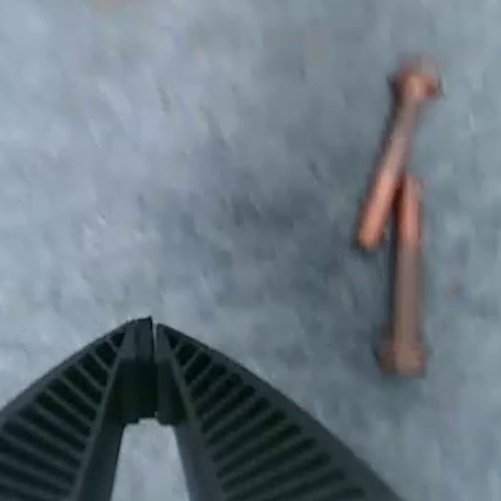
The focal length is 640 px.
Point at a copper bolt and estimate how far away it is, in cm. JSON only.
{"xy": [416, 84], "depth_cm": 23.9}
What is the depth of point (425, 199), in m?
0.24
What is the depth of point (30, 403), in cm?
9.9
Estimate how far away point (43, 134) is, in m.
0.25
